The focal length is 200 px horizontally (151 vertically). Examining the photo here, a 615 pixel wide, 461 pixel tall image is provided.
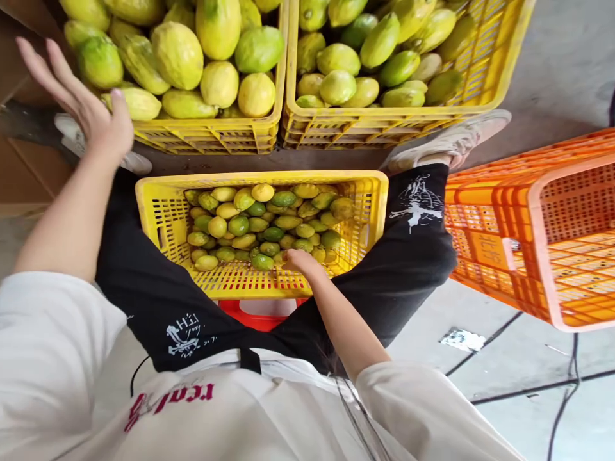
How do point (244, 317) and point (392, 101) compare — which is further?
point (244, 317)

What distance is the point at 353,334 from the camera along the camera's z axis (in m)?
0.314

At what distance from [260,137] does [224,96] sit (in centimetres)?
14.1

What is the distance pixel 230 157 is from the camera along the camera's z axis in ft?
1.884

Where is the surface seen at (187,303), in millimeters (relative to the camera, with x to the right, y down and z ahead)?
(-226, 186, 334)

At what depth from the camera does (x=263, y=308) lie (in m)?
0.734

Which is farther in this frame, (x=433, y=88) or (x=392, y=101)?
(x=433, y=88)

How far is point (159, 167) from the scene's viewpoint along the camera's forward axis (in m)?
0.537

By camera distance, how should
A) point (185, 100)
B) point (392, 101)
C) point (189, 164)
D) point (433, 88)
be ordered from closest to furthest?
1. point (185, 100)
2. point (392, 101)
3. point (433, 88)
4. point (189, 164)

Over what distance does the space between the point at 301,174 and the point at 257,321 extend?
1.502 feet

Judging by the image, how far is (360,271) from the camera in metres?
0.408

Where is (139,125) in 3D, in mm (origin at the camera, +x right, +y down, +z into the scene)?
(-303, -256, 299)

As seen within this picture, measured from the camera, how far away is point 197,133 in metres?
0.375

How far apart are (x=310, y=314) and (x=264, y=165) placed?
0.547 m

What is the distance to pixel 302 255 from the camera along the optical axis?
1.477ft

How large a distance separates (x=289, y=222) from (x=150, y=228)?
345 millimetres

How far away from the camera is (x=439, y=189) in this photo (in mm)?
539

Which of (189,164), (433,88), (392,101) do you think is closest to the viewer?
(392,101)

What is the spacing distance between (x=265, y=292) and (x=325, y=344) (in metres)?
0.168

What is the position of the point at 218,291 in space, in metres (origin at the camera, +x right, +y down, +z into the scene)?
(-0.212, 0.195, 0.438)

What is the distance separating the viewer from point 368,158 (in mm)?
663

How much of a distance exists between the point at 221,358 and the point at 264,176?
414mm
